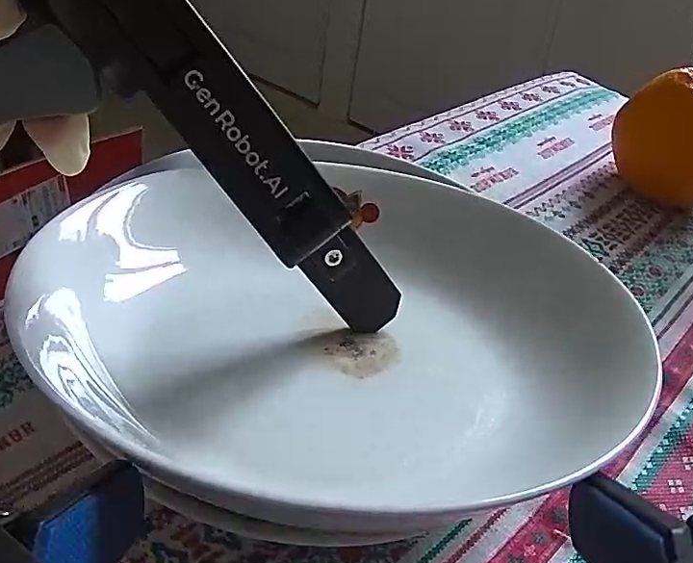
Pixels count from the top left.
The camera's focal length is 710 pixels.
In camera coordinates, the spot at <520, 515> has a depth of 216 millimetres.
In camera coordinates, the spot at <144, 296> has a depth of 197 millimetres.
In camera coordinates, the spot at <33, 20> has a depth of 163 millimetres.
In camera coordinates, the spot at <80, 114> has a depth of 193 millimetres.
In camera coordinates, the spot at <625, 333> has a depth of 181 millimetres.
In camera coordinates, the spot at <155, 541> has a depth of 193 millimetres.
